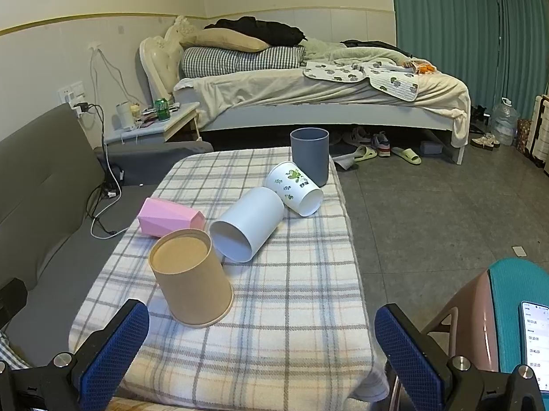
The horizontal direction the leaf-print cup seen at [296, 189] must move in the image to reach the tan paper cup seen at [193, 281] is left.
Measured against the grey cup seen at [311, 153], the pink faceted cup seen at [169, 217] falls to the left in the image.
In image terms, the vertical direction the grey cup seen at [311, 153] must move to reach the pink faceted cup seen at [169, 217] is down.
